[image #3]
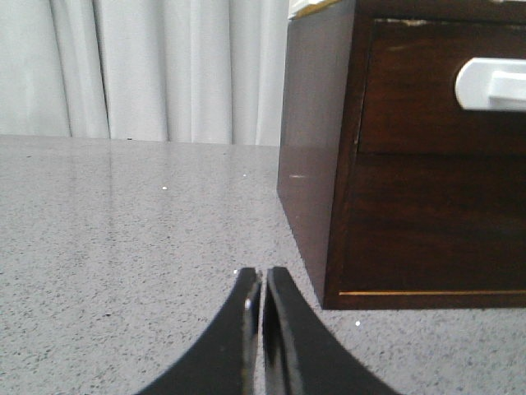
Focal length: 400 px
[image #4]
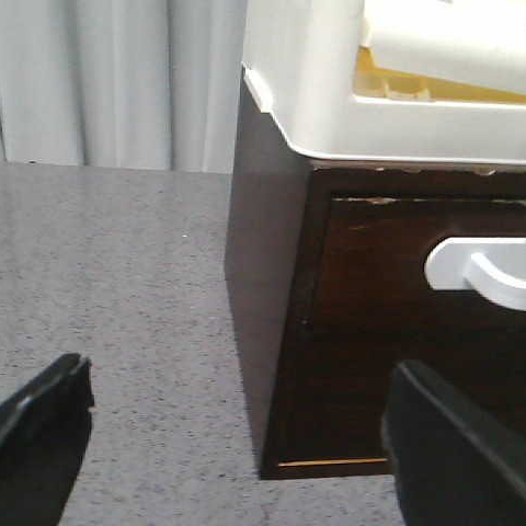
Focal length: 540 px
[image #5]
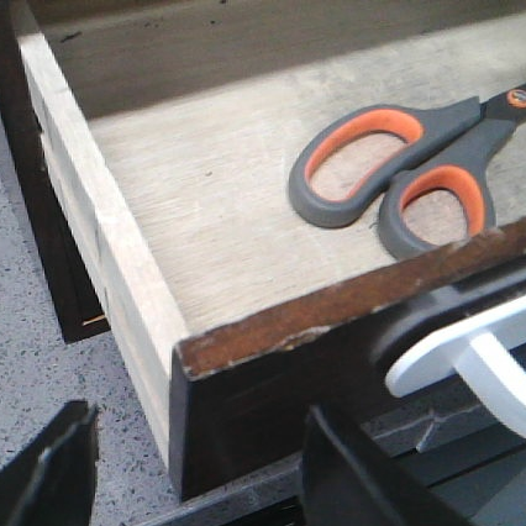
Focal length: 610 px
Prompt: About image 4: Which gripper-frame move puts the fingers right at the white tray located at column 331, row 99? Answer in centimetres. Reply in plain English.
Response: Looks like 4.1 centimeters to the right, 4.7 centimeters up and 14.8 centimeters forward.

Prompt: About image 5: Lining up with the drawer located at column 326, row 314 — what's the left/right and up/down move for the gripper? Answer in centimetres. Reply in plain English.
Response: 2.6 centimeters to the right and 1.9 centimeters up to line up with the drawer located at column 326, row 314.

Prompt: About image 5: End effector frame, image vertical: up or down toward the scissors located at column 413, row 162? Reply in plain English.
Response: Up, toward the scissors located at column 413, row 162.

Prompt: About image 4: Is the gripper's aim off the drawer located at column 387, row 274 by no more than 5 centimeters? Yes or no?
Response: no

